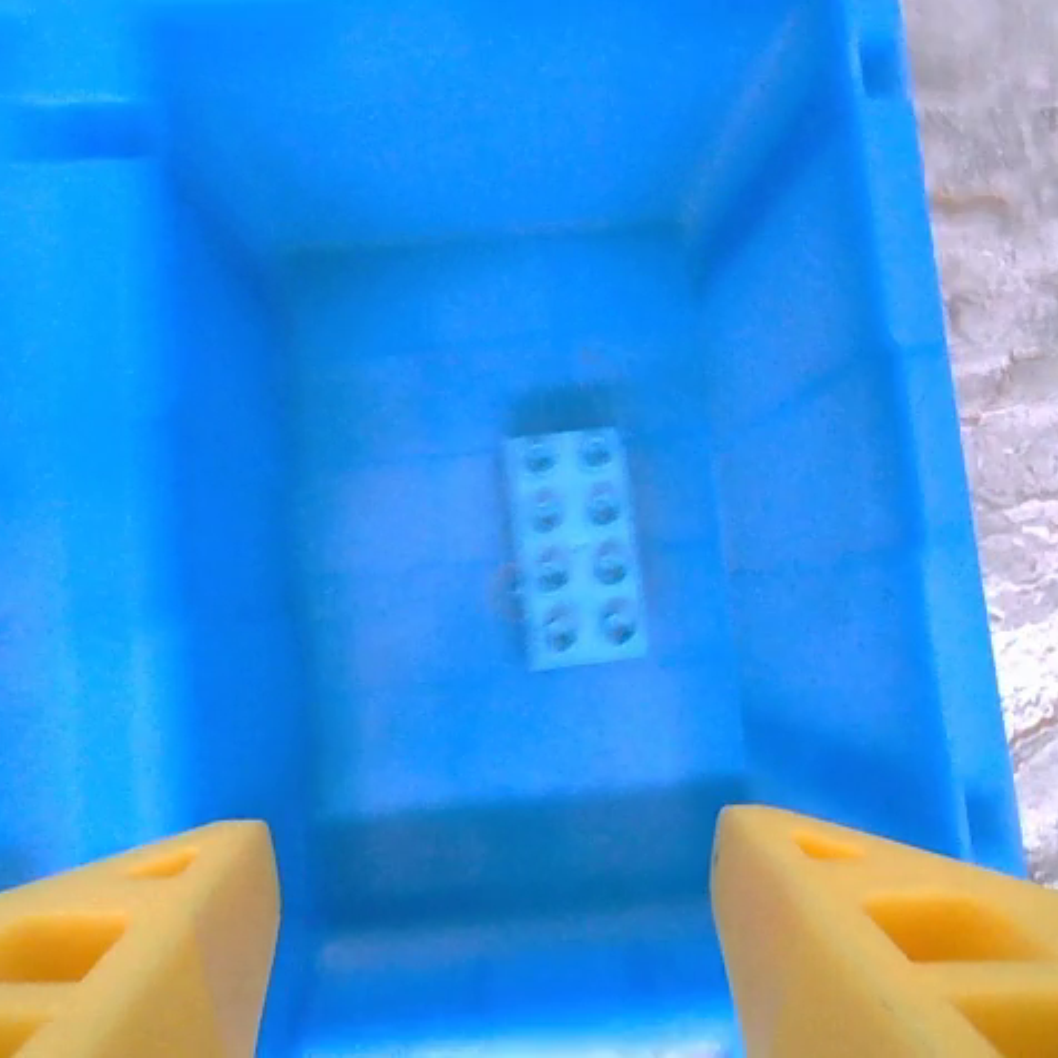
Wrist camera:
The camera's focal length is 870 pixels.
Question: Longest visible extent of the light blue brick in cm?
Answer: 6.4

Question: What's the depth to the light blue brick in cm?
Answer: 23.9

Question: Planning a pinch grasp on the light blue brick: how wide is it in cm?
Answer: 3.3

